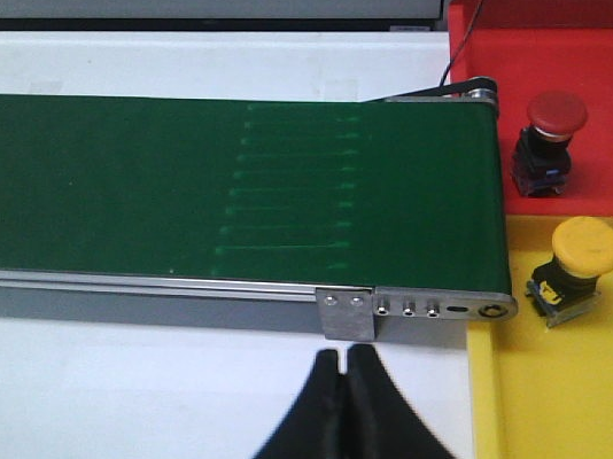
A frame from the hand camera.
How far would I have to move to get from the red button @ (x=557, y=113) to the yellow button @ (x=588, y=247) in a straight line? Round it.
It comes to 4 inches.
